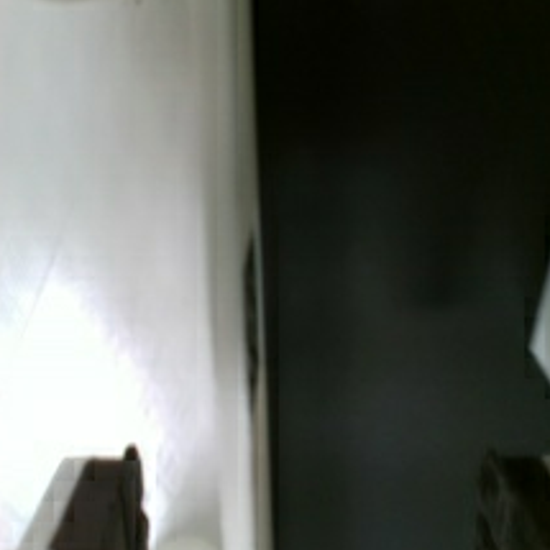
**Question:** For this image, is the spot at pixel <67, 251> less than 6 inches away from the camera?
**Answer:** Yes.

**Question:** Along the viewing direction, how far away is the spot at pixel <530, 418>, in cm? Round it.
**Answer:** 11

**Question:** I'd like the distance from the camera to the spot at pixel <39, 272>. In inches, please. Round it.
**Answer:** 4

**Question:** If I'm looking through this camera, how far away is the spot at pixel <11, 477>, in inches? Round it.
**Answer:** 5

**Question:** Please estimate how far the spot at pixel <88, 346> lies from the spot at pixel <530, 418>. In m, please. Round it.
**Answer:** 0.12

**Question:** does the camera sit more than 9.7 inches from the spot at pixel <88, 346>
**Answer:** No.

